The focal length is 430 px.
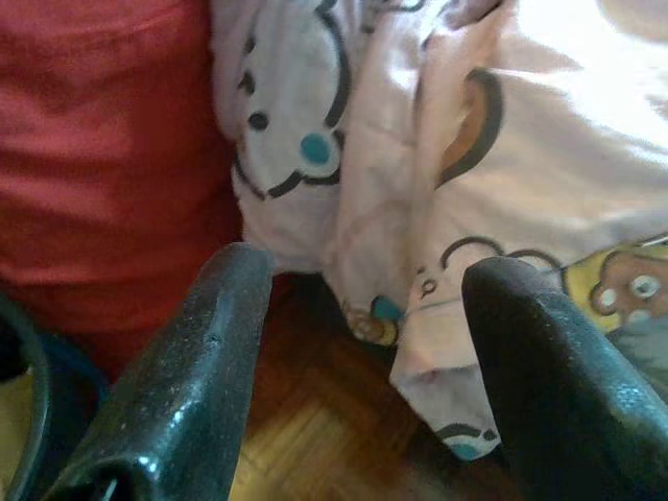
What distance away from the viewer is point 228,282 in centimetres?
8.1

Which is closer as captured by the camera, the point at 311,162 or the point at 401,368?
the point at 401,368

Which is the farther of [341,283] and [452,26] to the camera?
[341,283]

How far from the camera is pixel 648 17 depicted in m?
0.257

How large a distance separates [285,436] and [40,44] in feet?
1.667

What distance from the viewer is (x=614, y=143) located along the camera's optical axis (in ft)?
0.725

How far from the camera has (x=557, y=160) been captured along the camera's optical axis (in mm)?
232

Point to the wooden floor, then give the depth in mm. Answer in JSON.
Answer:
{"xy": [312, 439], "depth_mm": 575}

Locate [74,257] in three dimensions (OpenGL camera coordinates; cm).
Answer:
(-24.4, -0.8, -39.8)

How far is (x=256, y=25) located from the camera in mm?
344

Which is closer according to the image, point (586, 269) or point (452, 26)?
point (586, 269)

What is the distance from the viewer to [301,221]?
403 millimetres

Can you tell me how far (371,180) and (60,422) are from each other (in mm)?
314

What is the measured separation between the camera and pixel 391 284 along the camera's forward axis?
0.362 meters

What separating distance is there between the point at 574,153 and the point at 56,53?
1.078 feet

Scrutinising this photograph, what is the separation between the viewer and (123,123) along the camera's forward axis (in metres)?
0.359

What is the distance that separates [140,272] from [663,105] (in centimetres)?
46.1

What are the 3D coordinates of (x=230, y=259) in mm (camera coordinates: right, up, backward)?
(-23, -2, -94)
